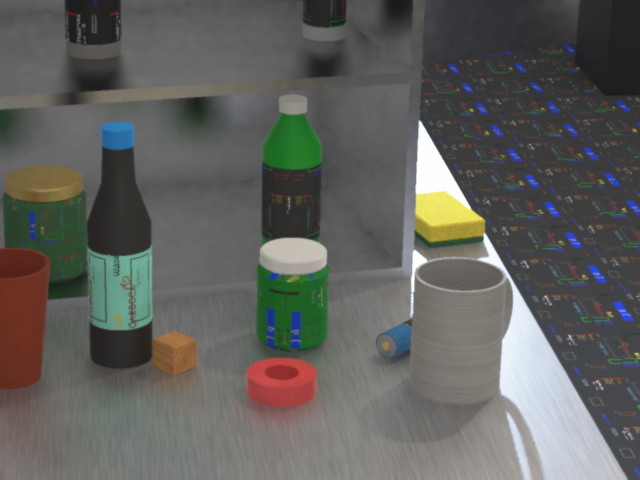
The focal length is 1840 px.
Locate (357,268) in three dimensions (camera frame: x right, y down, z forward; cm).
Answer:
(4.0, 3.0, 196.3)

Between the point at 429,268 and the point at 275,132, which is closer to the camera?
the point at 429,268

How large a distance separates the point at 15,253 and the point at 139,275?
118 mm

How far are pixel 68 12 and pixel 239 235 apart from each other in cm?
32.1

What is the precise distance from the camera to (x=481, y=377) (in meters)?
1.69

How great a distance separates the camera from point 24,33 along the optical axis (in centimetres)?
199.7

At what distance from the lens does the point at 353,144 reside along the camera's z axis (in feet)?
6.88

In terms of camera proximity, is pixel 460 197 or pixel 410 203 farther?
pixel 460 197

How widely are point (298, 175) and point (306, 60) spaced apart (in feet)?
0.41

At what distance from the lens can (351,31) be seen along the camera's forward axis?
2037 millimetres

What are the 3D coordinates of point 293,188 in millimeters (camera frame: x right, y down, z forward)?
(-28, -55, 1957)

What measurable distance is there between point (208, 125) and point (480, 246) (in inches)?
14.29

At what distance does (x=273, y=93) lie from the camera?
2.19 meters

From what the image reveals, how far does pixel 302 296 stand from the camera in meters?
1.76

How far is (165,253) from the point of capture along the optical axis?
6.530 ft

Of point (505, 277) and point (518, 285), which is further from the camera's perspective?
point (518, 285)

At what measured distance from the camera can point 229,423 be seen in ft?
5.39
